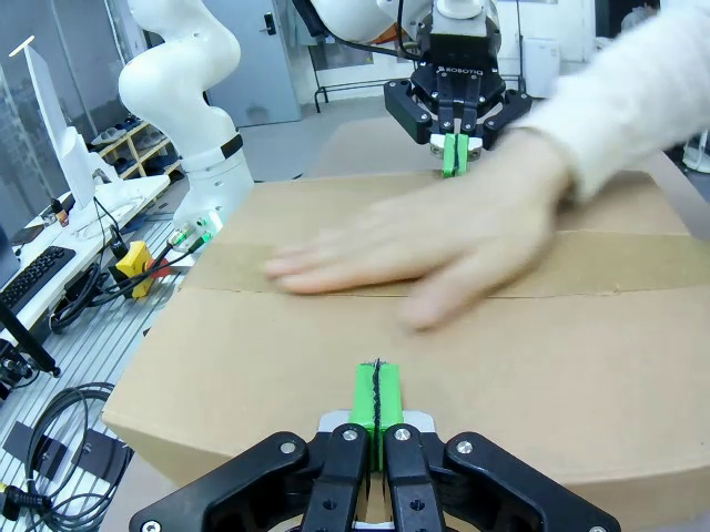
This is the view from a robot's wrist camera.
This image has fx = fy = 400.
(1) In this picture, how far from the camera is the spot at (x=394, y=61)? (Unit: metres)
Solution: about 3.48 m
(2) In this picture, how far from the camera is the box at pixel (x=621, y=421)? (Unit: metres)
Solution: about 0.12 m
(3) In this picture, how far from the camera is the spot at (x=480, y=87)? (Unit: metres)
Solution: about 0.28 m
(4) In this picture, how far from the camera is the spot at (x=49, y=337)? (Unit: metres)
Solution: about 0.63 m
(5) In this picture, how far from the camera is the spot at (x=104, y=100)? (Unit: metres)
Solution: about 2.52 m
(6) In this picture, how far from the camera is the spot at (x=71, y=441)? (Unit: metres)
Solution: about 0.44 m
